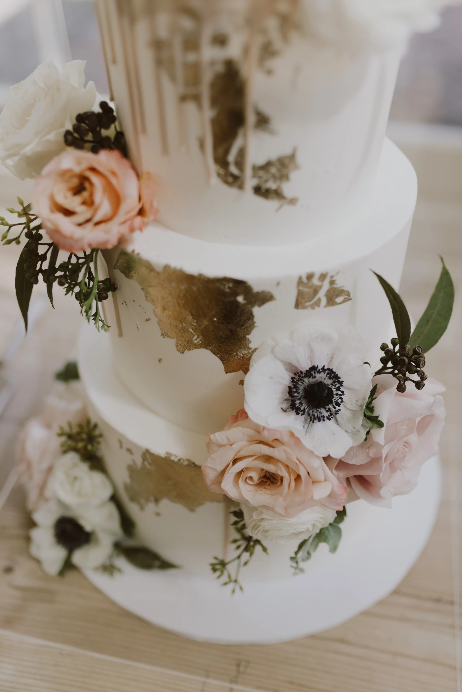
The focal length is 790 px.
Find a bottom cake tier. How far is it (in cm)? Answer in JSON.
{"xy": [209, 519], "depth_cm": 50.7}
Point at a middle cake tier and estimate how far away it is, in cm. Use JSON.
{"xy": [247, 301], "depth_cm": 41.4}
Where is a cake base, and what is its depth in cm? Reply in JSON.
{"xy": [286, 595], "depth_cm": 55.8}
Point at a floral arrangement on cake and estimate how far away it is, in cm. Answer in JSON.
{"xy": [326, 432], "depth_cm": 42.3}
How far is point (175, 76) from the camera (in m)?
0.37
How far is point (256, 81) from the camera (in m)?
0.37
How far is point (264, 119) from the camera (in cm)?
37.7
